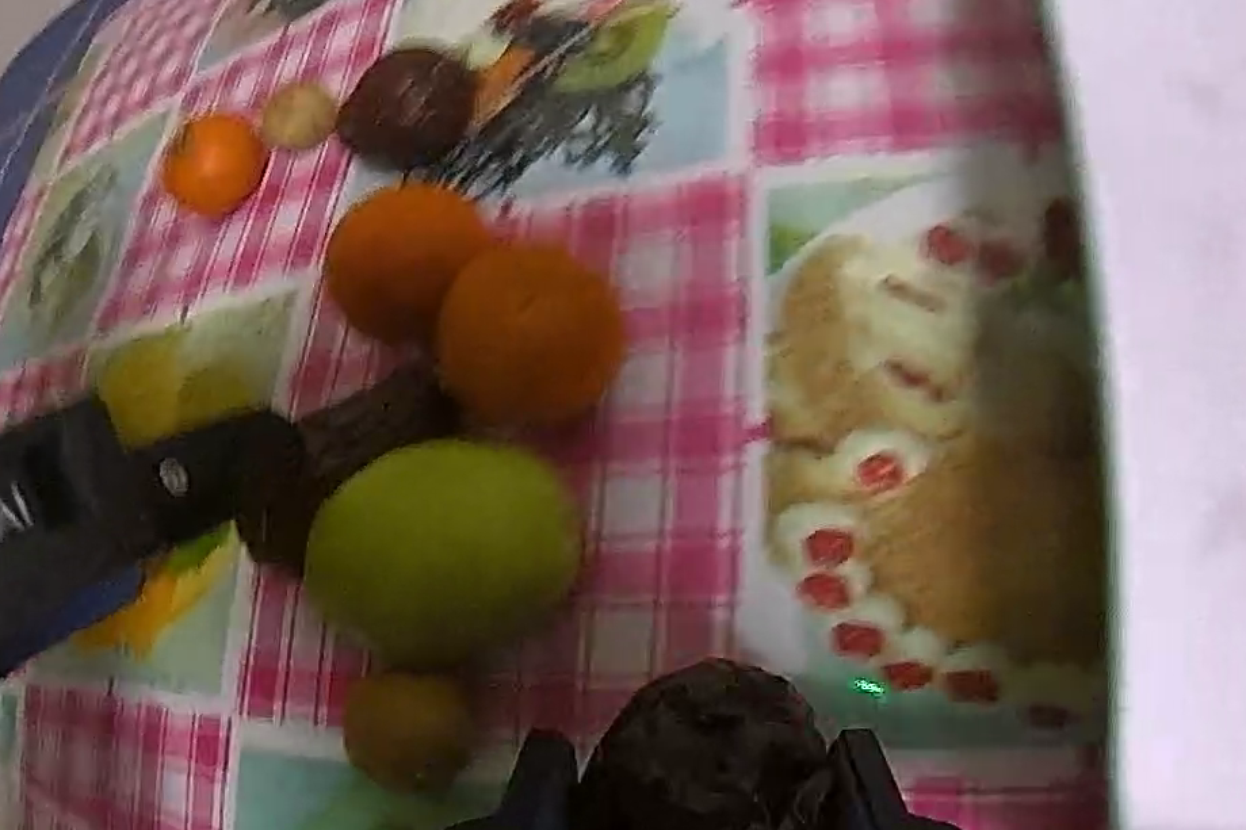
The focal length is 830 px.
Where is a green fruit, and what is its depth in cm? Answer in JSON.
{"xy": [451, 547], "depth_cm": 13.5}
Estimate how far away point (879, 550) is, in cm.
14.4
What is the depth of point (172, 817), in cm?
17.8
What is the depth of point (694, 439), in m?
0.16
